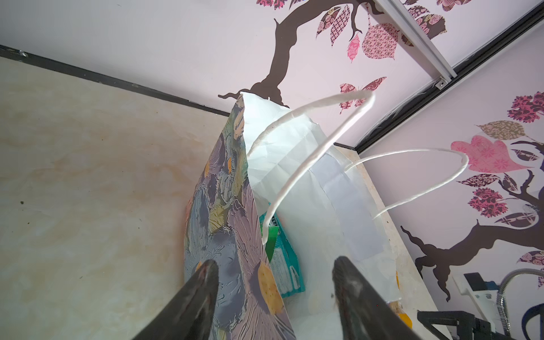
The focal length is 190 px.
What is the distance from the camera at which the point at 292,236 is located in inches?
11.57

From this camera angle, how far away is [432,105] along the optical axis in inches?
29.97

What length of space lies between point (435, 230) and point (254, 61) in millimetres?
833

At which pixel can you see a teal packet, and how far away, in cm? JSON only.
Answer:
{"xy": [283, 265], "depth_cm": 27.6}

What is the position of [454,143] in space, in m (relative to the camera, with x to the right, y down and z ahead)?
(0.643, -0.068, 0.695)

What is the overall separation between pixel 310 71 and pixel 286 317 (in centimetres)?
59.8

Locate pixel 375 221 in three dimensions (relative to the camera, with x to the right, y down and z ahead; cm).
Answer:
(10.8, 5.9, 21.1)

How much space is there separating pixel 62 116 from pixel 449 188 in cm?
107.4

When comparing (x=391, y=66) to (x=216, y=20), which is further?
(x=391, y=66)

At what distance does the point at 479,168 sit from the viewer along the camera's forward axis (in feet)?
2.089

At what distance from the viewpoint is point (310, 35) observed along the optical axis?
49.9 cm

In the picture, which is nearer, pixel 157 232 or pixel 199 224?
pixel 199 224

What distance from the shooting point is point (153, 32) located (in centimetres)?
40.2

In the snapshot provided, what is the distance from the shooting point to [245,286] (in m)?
0.148

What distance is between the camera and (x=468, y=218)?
646 millimetres

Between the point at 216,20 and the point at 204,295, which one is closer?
the point at 204,295

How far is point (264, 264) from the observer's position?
121mm

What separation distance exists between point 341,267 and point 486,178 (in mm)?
842
